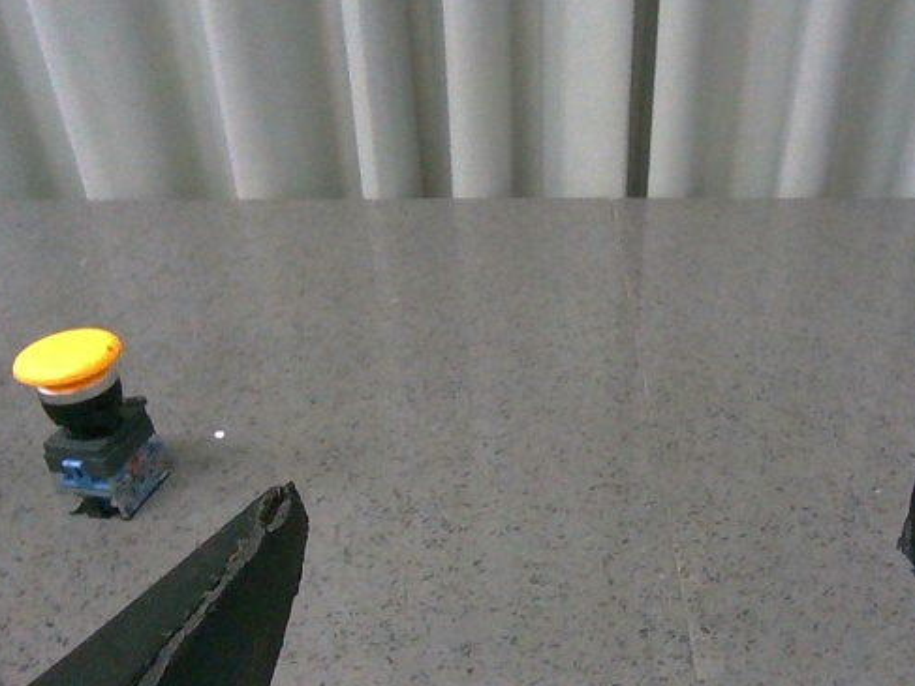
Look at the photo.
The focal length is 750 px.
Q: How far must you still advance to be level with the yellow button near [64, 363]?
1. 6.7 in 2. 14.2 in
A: 1.
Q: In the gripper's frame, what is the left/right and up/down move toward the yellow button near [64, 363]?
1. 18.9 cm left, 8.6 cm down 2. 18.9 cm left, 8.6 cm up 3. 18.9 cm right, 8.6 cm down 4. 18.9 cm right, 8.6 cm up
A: 1.
